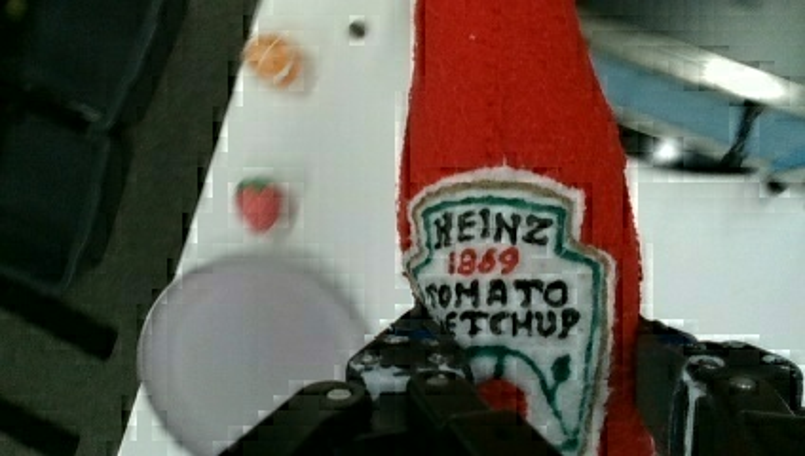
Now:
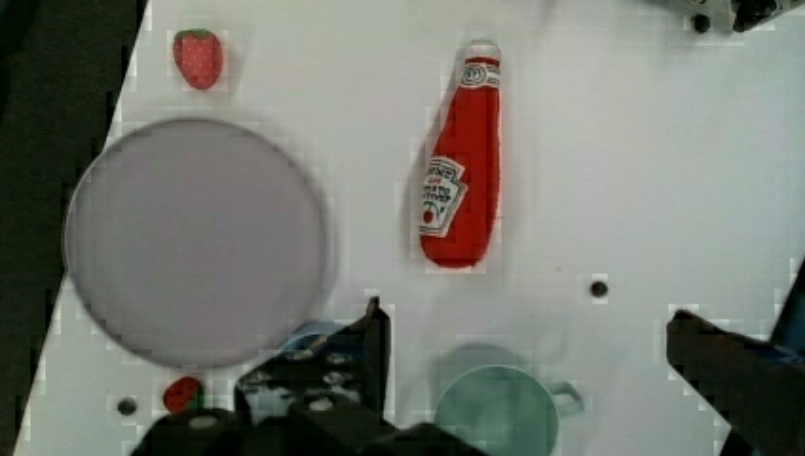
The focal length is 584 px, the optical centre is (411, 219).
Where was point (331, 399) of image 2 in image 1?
on the gripper
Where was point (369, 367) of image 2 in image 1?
on the gripper
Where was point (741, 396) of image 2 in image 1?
on the gripper
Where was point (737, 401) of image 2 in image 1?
on the gripper
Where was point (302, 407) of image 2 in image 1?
on the gripper
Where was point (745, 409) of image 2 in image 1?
on the gripper
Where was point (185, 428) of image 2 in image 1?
on the gripper
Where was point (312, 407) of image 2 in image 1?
on the gripper
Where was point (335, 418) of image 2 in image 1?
on the gripper
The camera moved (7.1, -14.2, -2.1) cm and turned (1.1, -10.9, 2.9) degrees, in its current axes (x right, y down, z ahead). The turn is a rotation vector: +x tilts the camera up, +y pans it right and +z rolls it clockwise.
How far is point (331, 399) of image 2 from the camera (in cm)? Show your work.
In image 1: it moves with the camera, so can't triangulate
Depth: about 10.2 cm
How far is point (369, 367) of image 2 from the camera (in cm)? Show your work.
In image 1: it moves with the camera, so can't triangulate
Depth: about 11.9 cm
